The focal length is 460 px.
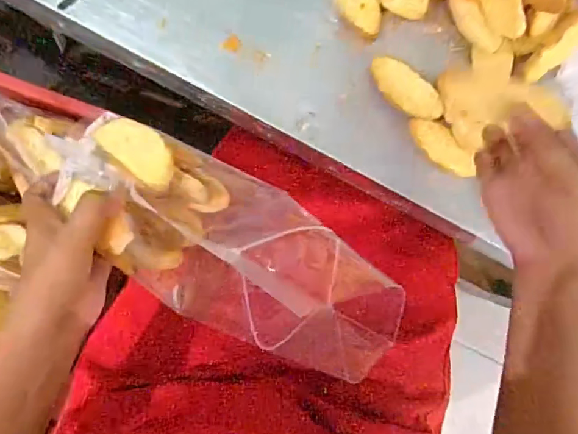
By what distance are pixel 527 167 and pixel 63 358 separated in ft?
1.23

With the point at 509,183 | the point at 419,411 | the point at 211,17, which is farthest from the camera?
the point at 419,411

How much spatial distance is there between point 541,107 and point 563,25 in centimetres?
19.3

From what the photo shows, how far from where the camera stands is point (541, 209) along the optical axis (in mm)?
336

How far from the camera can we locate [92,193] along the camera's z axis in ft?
1.08

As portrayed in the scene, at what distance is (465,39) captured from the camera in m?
0.47

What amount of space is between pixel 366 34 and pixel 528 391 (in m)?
0.35

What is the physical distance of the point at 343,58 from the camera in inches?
18.12

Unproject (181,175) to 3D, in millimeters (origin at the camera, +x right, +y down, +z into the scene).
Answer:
(-87, -34, 371)

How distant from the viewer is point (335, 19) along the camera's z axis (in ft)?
1.47

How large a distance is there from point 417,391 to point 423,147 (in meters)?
0.27

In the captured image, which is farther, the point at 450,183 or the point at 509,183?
the point at 450,183

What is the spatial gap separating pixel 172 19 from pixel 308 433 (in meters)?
0.43

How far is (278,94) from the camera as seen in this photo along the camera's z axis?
1.533 ft

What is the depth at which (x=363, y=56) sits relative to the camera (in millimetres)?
462

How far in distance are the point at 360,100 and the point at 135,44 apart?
0.757ft

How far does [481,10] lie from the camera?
0.46m

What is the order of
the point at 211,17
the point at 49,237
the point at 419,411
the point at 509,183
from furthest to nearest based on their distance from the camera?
the point at 419,411
the point at 211,17
the point at 509,183
the point at 49,237

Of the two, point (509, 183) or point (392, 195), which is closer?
point (509, 183)

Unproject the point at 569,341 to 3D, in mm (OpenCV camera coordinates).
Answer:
(206, 91, 337)

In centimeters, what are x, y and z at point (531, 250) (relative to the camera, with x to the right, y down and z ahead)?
(18.1, 2.5, 34.0)

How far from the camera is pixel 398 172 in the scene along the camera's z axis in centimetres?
48.1

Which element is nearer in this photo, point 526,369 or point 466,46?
point 526,369
